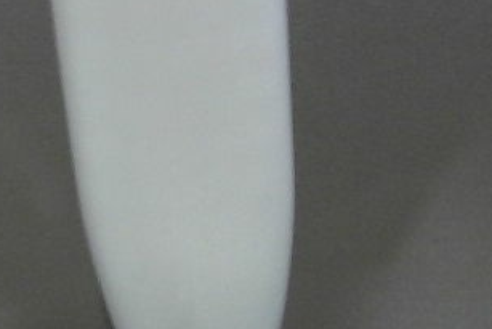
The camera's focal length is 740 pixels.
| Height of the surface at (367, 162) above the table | 0 cm |
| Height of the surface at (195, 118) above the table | 3 cm |
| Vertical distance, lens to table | 18 cm |
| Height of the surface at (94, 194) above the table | 3 cm |
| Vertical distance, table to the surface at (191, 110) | 3 cm |
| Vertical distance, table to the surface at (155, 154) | 3 cm |
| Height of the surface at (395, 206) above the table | 0 cm |
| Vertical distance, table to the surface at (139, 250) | 3 cm |
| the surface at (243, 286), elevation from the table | 3 cm |
